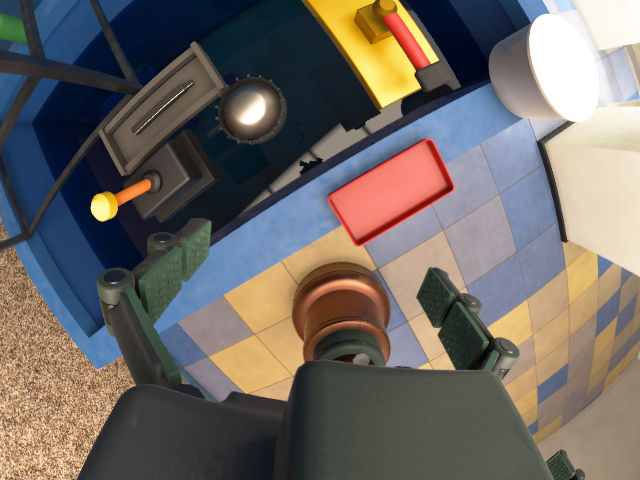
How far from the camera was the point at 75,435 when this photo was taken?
76.4cm

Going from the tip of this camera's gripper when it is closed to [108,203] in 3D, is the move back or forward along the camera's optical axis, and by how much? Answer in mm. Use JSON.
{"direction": "forward", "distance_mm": 128}

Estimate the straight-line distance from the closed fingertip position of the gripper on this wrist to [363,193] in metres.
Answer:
0.361

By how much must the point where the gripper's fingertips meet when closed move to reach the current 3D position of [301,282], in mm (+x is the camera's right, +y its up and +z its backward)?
(-98, -210, -1308)

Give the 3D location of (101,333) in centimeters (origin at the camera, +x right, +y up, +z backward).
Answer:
(-63.3, -27.1, -62.0)

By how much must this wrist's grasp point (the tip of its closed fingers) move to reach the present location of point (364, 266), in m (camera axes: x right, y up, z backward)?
(0.240, -0.129, -1.339)

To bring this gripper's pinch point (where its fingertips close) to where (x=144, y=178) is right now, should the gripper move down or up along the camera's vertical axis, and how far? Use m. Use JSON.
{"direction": "up", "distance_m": 0.109}

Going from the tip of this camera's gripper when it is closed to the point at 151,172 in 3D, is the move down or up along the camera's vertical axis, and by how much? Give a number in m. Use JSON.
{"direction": "up", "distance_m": 0.118}

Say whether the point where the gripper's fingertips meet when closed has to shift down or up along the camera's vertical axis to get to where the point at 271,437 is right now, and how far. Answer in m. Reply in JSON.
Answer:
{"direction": "down", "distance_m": 0.019}

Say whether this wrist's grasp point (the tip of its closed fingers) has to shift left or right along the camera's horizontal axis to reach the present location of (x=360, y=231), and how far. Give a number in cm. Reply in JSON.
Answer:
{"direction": "right", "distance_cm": 7.6}

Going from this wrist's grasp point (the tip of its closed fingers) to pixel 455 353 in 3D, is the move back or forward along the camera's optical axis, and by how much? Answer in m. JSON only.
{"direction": "back", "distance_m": 0.048}

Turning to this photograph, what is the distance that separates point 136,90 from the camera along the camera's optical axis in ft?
1.448

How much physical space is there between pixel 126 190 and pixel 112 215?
0.151 feet

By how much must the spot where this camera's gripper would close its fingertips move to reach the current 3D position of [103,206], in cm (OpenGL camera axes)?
(-28.4, 5.8, -12.3)

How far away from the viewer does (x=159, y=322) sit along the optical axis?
1.970ft

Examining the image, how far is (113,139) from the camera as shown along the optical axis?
462 mm

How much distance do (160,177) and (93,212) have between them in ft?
0.398

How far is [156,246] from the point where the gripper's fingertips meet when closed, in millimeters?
94

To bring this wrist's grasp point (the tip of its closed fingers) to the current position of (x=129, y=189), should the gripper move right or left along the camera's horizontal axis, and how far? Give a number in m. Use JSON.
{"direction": "left", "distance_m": 0.278}
